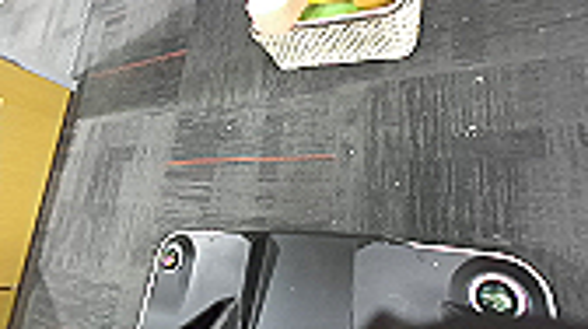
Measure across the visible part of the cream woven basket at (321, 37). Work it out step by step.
Real span ≈ 39.5 cm
Edge pixels: (261, 43), (418, 28)
Span in the image = √((418 - 261)² + (43 - 28)²) = 158 px
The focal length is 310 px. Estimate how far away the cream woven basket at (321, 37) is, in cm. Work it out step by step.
Depth = focal length · real span / span in the image = 310 · 39.5 / 158 = 77.5 cm
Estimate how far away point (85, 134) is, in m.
1.380
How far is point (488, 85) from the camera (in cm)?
67.2
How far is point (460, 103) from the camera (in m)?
0.691
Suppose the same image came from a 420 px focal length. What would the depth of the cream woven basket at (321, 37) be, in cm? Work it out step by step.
Depth = focal length · real span / span in the image = 420 · 39.5 / 158 = 105.0 cm
